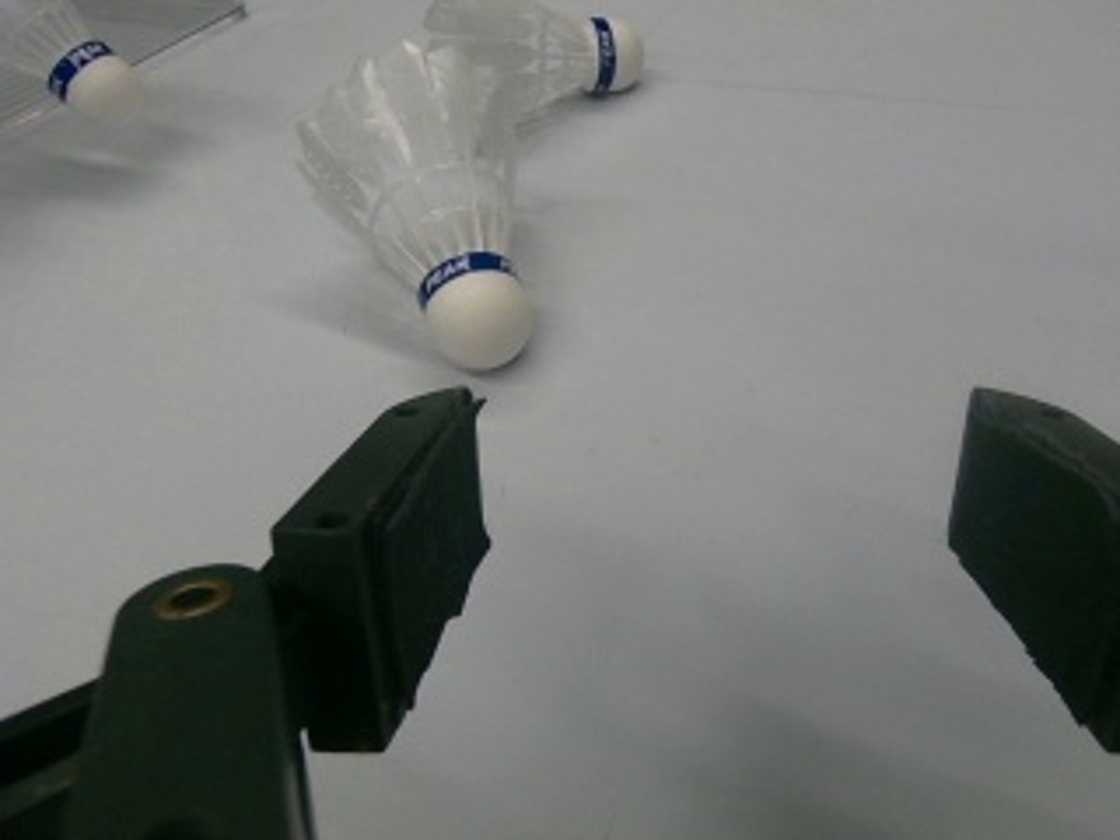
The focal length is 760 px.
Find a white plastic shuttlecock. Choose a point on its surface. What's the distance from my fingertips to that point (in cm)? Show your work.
Where the fingertips would meet: at (716, 464), depth ≈ 11.2 cm
White plastic shuttlecock: at (407, 131), depth ≈ 19.0 cm
Forward = object depth − fingertip depth = 19.0 − 11.2 = 7.8 cm
Right of the fingertips ≈ -7.1 cm
Down from the fingertips ≈ -7.9 cm
Distance = √(forward² + right² + down²) = √(7.8² + (-7.1)² + (-7.9)²) = 13.2 cm
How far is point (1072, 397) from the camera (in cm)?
16.9
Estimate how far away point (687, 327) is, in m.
0.198
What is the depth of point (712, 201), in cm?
23.8
